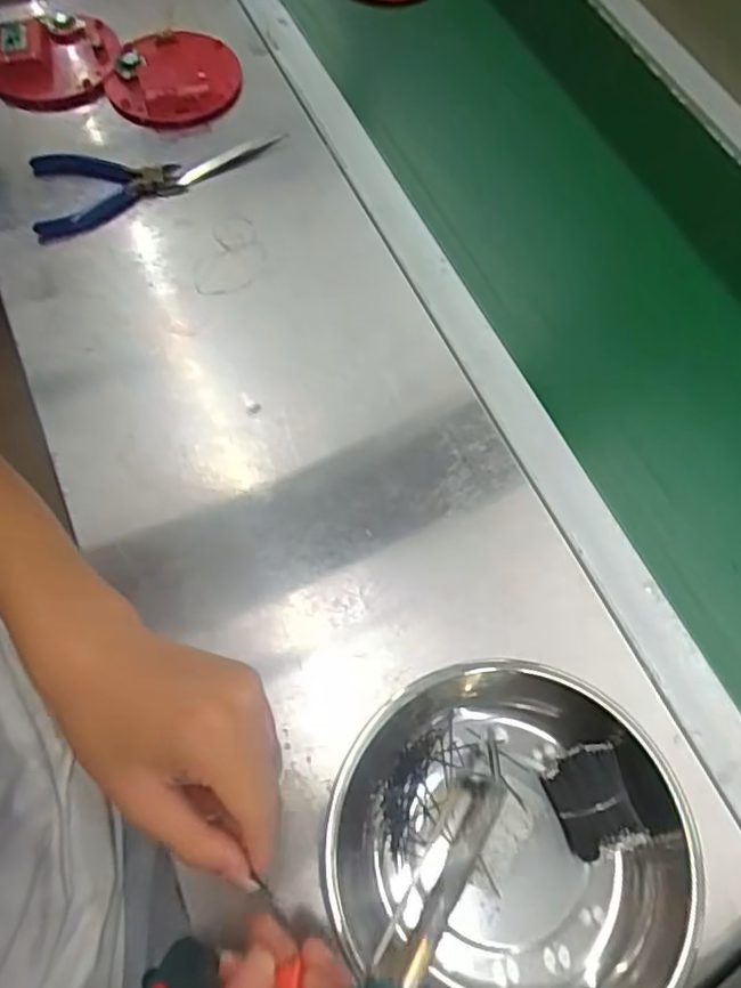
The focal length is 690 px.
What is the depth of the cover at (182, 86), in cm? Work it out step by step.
Opposite edges: (105, 82), (243, 82)
True span across the view ≈ 12.9 cm
Span in pixels = 243 - 105 = 138 px
Distance = focal length × true span / span in pixels = 690 × 12.9 / 138 = 64.5 cm
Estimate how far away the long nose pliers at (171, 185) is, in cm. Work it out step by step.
Opposite edges: (30, 159), (283, 138)
True span across the view ≈ 21.8 cm
Span in pixels = √((283 - 30)² + (159 - 138)²) = 254 px
Distance = focal length × true span / span in pixels = 690 × 21.8 / 254 = 59.2 cm
